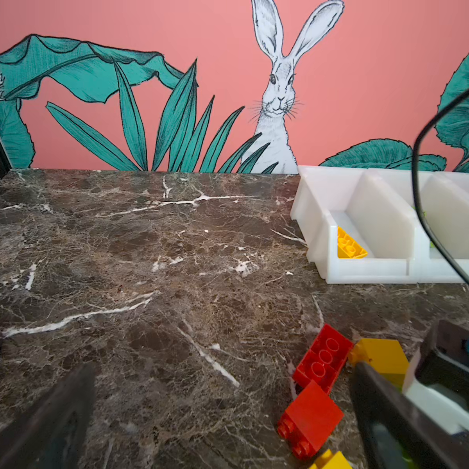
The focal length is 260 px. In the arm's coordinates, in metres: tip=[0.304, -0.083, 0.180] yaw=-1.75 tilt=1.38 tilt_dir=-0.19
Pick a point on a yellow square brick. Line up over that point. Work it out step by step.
Yellow square brick: pixel (381, 352)
Where the gripper would land: below the image
Gap right in the image ≈ 0.168 m
Gap up in the image ≈ 0.086 m
Image right, in the arm's axes = (cos(yaw), sin(yaw)) = (cos(-1.75), sin(-1.75)) = (-0.178, -0.984)
Image up, in the arm's axes = (-sin(yaw), cos(yaw)) = (0.984, -0.178)
Move = gap right × image right + gap up × image up = 0.168 × (-0.178, -0.984) + 0.086 × (0.984, -0.178) = (0.055, -0.181) m
Target = tip + move = (0.304, -0.083) + (0.055, -0.181) = (0.359, -0.264) m
Distance to move = √(0.055² + (-0.181)²) = 0.189 m
Lined up before moving (within 0.02 m)? 0.189 ≥ 0.02, so no
